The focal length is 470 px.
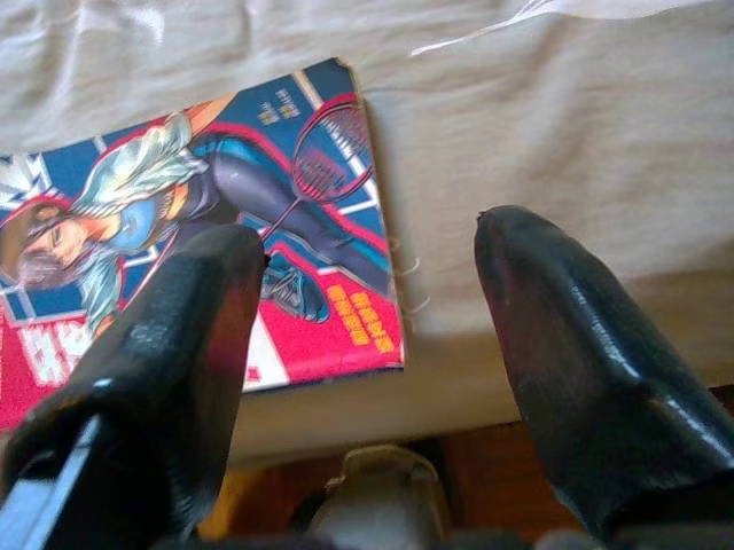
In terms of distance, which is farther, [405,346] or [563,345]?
[405,346]

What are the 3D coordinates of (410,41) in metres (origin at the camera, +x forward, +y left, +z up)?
(0.226, -0.023, 0.114)

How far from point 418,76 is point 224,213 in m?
0.11

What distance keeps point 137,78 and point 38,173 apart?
0.07 meters

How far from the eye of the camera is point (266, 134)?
0.23 m

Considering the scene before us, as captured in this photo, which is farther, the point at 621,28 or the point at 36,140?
the point at 36,140

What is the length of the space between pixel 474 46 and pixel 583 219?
9.8 cm

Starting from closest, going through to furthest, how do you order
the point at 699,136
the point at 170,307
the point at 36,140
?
the point at 170,307
the point at 699,136
the point at 36,140

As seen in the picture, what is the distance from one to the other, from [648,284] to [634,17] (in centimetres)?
11.9

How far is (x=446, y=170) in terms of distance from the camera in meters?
0.20

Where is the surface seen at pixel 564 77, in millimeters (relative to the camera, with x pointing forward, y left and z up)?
(202, -90, 86)

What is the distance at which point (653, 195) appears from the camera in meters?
0.19

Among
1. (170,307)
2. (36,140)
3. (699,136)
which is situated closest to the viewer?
(170,307)

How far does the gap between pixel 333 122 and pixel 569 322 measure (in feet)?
0.59

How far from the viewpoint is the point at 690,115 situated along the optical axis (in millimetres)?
186

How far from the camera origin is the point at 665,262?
0.19 m

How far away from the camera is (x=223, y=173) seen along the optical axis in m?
0.23

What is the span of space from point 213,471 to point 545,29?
0.23m

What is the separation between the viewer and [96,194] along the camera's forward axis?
0.24 meters

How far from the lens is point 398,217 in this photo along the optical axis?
20.8cm

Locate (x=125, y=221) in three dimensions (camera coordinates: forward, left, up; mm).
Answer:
(231, 120, 25)

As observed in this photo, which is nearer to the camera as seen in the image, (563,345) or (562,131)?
(563,345)

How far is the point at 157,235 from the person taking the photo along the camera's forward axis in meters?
0.23
